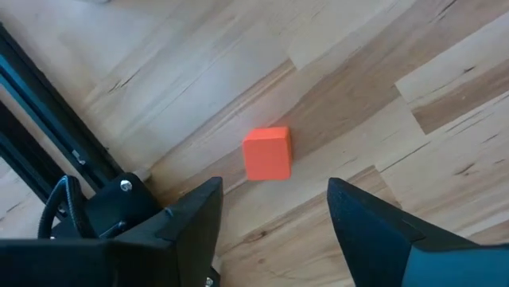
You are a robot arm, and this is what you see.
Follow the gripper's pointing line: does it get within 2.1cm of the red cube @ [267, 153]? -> Yes
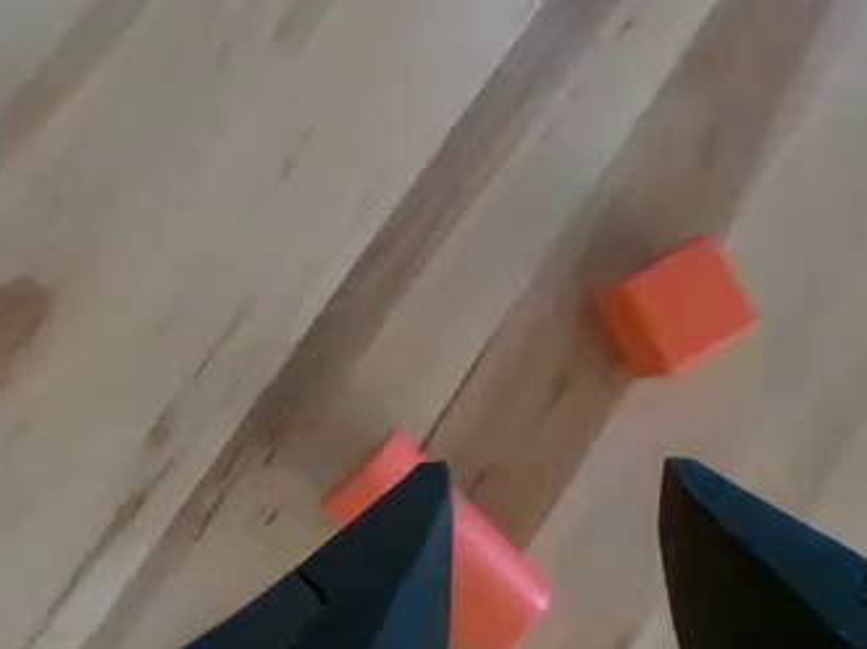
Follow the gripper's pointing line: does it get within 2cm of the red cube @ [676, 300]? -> No
